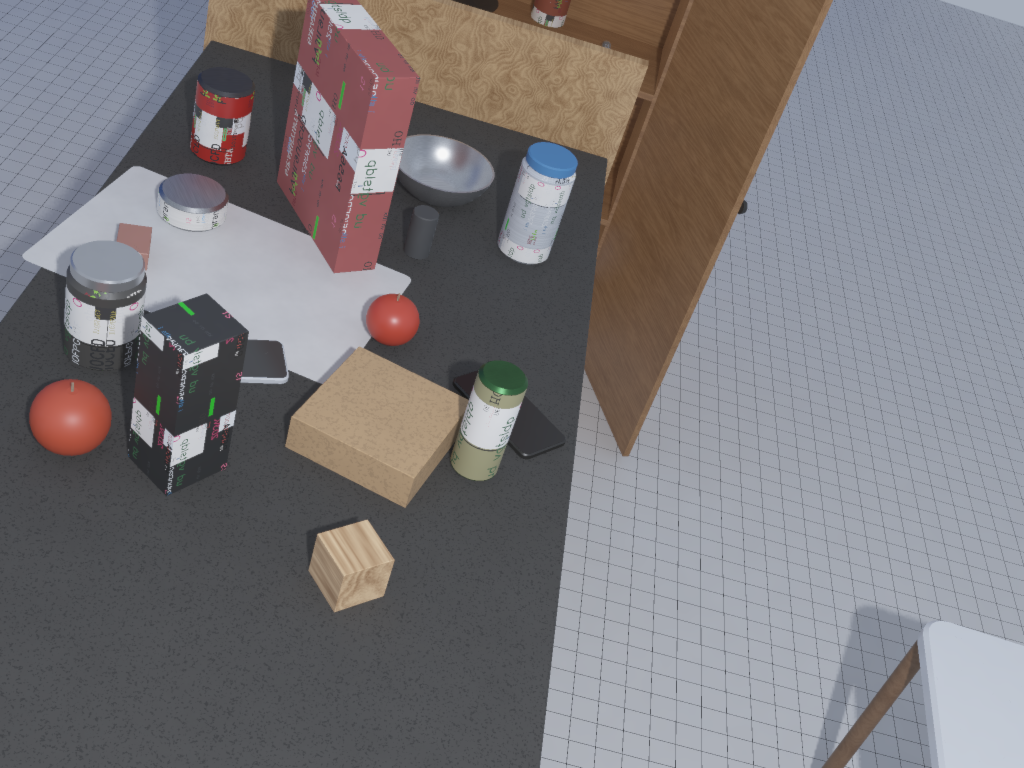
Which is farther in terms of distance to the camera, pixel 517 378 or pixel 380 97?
pixel 380 97

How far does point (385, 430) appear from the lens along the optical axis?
1.309 metres

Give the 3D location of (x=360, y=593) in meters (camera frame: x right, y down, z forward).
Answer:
(-0.142, 0.196, 1.174)

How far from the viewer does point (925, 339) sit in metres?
3.367

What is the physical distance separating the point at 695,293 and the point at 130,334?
1.323 metres

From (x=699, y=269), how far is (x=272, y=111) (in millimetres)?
916

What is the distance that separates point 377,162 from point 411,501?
0.425 m

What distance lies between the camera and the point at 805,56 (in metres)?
2.087

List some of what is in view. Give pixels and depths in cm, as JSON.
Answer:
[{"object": "jar", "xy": [104, 305], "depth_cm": 126.8}]

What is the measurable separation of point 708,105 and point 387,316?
1142mm

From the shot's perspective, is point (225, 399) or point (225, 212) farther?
point (225, 212)

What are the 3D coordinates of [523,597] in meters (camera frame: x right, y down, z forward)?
(0.011, 0.212, 1.246)

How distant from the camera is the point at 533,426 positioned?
143.4 cm

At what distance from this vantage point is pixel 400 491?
1.285 m

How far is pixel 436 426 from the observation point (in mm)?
1335

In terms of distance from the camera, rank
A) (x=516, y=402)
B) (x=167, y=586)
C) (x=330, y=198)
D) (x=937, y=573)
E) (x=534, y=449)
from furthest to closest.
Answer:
(x=937, y=573) → (x=330, y=198) → (x=534, y=449) → (x=516, y=402) → (x=167, y=586)

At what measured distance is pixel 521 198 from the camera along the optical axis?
1637mm

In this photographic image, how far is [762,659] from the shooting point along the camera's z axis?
2.341 metres
